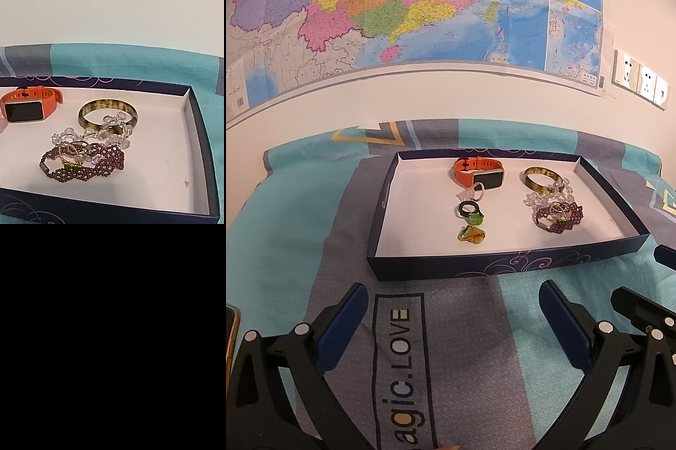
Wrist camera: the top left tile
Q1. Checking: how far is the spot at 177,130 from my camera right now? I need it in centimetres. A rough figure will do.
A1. It's roughly 26 cm from the lens.

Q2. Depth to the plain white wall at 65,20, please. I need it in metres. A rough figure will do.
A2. The depth is 0.38 m.

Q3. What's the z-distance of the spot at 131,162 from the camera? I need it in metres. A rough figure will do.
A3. Its depth is about 0.22 m.

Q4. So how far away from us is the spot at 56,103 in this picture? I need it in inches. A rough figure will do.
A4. Close to 12 in.

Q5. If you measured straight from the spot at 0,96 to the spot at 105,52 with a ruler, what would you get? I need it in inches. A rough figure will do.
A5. Estimated: 7 in.

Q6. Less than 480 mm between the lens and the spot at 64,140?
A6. yes

